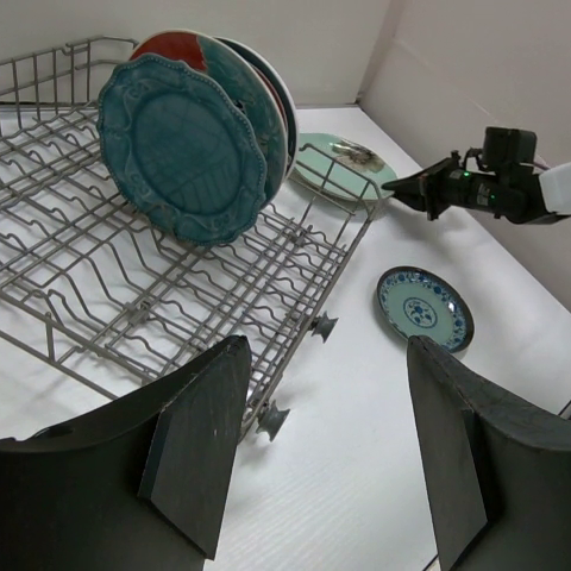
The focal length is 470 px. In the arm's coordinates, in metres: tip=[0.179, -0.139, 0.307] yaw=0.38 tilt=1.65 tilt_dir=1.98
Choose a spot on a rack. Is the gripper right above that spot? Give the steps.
Rack: at (115, 302)
Spot straight below the gripper: (186, 569)
Error right in the picture ≈ -0.121 m
Error up in the picture ≈ 0.227 m
Picture right, in the arm's axes = (cos(yaw), sin(yaw)) = (cos(0.38), sin(0.38)) = (0.929, 0.371)
Picture up, in the arm's axes = (-sin(yaw), cos(yaw)) = (-0.371, 0.929)
Move = error right * picture right + error up * picture up = -0.121 * (0.929, 0.371) + 0.227 * (-0.371, 0.929) = (-0.197, 0.166) m
New position = tip + move = (0.179, -0.139) + (-0.197, 0.166) = (-0.018, 0.027) m
Distance to move = sqrt((-0.197)^2 + 0.166^2) = 0.258 m
Lined up (within 0.02 m)? 0.258 >= 0.02, so no
